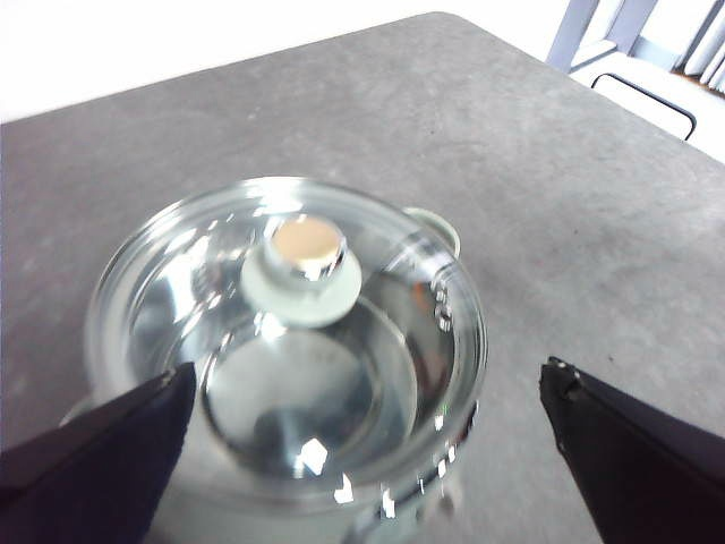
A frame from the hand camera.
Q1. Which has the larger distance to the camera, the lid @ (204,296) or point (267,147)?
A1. Point (267,147).

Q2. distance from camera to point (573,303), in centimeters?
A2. 55.8 centimeters.

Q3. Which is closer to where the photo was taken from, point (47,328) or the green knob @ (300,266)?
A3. The green knob @ (300,266).

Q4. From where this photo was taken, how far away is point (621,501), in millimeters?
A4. 100 millimeters.

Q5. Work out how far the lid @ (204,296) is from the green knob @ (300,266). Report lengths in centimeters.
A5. 14.0 centimeters.

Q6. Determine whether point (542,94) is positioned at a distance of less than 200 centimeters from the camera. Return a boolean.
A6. True

